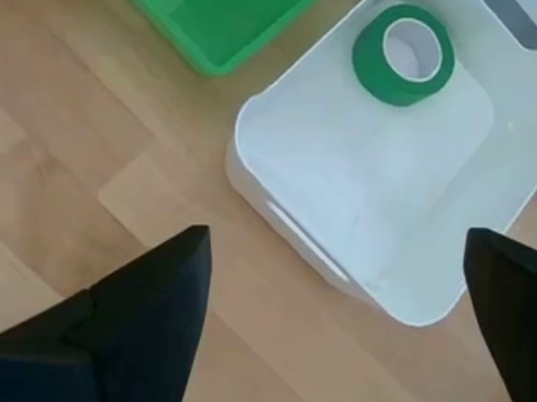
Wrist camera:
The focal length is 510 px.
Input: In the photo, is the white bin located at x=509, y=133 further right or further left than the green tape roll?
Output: right
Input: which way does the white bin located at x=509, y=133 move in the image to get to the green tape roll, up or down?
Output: up
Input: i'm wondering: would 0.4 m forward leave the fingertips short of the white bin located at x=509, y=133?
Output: nope
